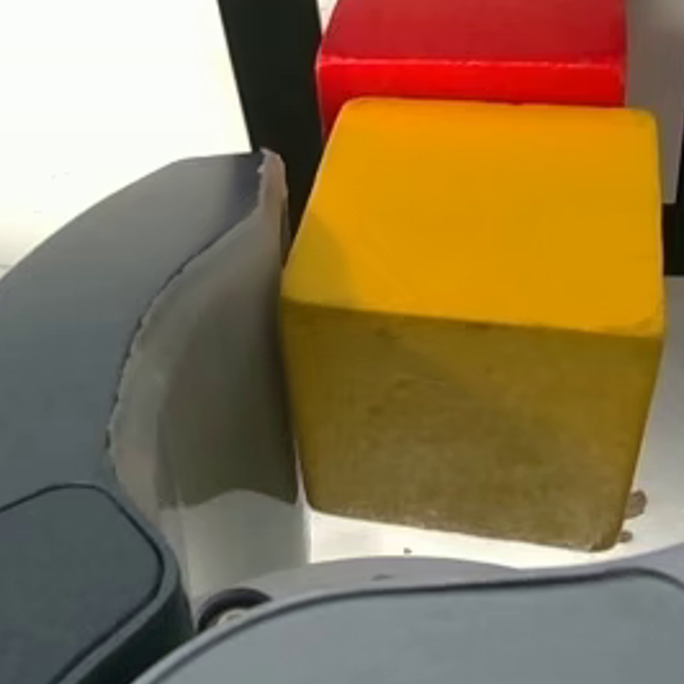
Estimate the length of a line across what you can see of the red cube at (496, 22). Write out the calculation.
Real size ~ 4.0 cm
Opposite edges: (322, 33), (625, 15)
Size in pixels = sqrt((625 - 322)**2 + (33 - 15)**2) = 304 px
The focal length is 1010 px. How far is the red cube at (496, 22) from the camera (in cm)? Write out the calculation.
Depth = focal length * real size / size in pixels = 1010 * 4.0 / 304 = 13.3 cm
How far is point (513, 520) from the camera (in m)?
0.12
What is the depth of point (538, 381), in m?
0.10
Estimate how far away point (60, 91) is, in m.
0.20
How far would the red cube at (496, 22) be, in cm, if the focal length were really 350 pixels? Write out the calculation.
Depth = focal length * real size / size in pixels = 350 * 4.0 / 304 = 4.6 cm
